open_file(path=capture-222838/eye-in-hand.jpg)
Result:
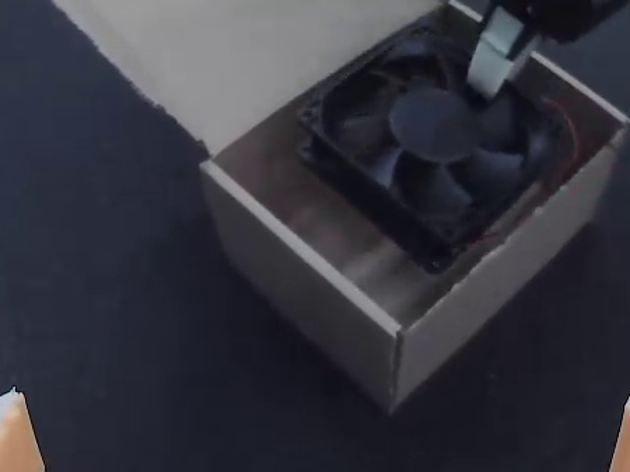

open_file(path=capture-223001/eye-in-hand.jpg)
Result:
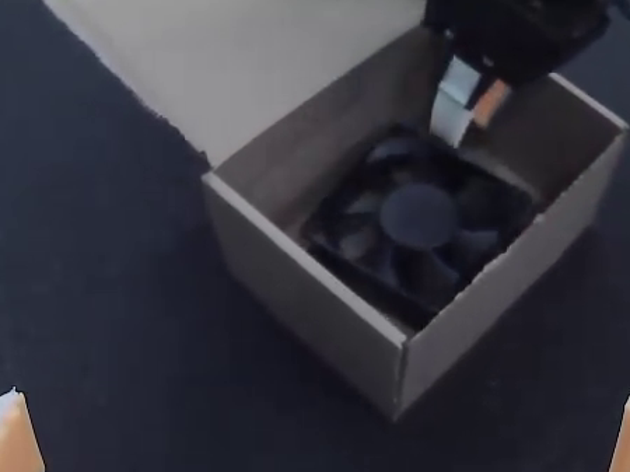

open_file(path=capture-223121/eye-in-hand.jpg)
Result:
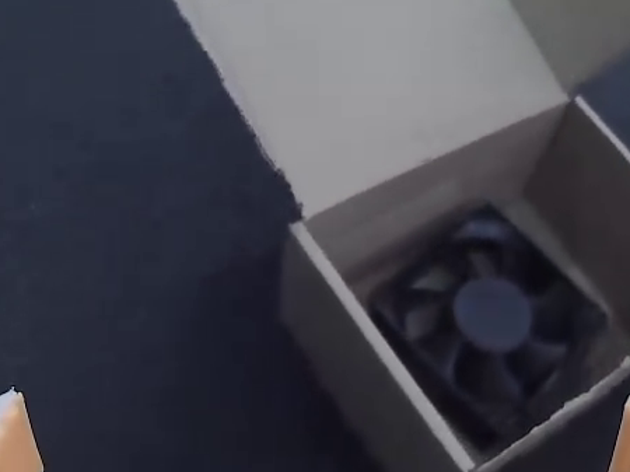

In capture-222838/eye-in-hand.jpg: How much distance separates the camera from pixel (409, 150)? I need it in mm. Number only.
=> 339
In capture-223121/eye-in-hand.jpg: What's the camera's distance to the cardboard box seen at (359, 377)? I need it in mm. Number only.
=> 329
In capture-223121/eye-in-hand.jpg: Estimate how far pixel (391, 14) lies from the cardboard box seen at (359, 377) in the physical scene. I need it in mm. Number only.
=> 171
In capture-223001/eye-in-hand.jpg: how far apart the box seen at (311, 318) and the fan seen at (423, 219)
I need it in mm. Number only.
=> 85
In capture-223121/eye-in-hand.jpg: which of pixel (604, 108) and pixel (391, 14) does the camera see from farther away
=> pixel (604, 108)
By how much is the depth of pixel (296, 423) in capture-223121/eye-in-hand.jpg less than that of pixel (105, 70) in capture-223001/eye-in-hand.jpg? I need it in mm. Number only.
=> 161
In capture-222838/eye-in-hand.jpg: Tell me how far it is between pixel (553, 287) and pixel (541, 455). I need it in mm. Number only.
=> 98
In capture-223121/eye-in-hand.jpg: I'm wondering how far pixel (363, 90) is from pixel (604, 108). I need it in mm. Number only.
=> 245
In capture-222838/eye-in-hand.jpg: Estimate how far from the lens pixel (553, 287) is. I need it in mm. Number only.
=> 411
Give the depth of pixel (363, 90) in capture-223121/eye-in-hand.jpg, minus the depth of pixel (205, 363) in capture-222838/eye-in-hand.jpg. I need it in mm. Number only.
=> -53
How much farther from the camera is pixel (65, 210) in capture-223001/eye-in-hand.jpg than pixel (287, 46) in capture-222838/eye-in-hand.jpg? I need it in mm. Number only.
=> 81
